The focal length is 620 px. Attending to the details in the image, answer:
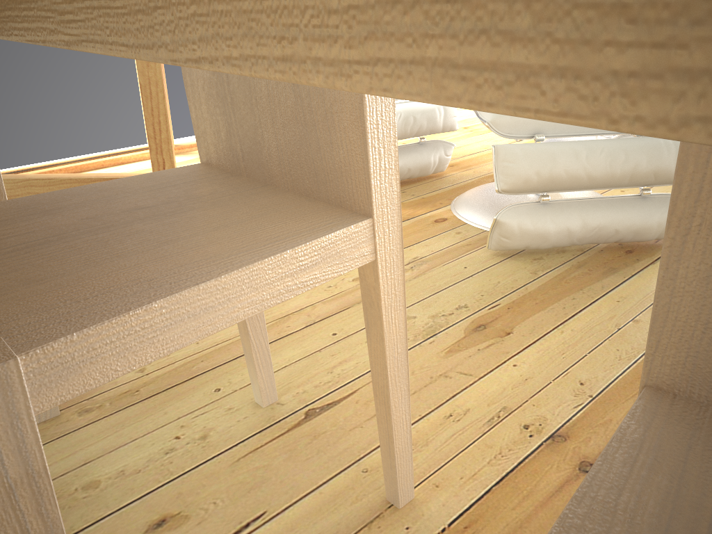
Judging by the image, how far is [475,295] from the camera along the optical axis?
4.73ft

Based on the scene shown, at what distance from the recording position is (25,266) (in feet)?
1.80

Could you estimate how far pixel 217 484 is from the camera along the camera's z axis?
897 mm

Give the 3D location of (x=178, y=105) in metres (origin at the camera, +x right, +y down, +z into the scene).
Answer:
(-0.81, -0.65, 2.81)

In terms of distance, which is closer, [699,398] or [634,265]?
[699,398]

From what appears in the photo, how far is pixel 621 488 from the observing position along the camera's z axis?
289mm

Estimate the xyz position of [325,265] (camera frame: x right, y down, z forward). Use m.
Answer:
(-0.03, 0.02, 0.61)

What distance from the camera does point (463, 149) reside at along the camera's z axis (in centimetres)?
281

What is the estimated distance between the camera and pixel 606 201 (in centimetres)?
163

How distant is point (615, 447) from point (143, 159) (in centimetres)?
205

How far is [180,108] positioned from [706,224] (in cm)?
277

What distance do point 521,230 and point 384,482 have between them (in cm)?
88

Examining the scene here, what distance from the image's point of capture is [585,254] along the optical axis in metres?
1.66

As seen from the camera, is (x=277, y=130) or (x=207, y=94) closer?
(x=277, y=130)

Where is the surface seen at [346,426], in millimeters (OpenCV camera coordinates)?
(-15, 293, 1013)

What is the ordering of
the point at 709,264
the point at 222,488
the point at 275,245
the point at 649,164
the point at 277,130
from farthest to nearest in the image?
the point at 649,164, the point at 222,488, the point at 277,130, the point at 275,245, the point at 709,264

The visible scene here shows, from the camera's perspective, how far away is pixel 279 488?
0.89m

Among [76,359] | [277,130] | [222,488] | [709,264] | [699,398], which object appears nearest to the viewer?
[709,264]

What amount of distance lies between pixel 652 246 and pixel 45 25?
1.66 metres

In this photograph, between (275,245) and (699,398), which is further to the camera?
(275,245)

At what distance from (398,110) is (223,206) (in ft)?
5.02

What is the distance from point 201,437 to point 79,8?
0.80 m

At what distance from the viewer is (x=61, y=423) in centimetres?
104
